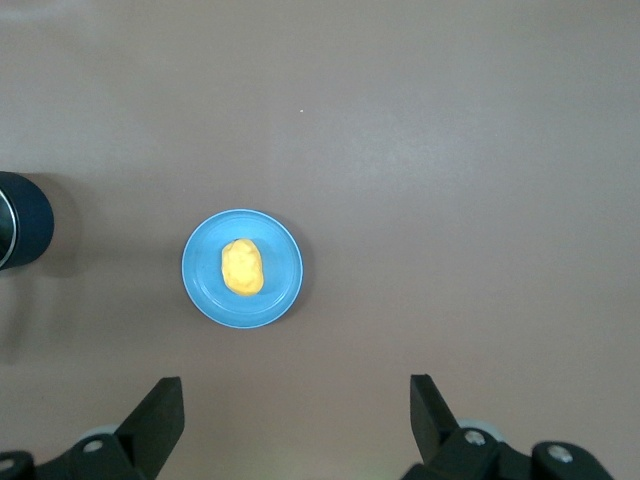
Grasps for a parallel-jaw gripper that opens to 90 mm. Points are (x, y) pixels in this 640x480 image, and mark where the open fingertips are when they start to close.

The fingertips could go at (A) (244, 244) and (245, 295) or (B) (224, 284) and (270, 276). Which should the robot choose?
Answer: B

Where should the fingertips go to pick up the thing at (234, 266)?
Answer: [[219, 269], [269, 263]]

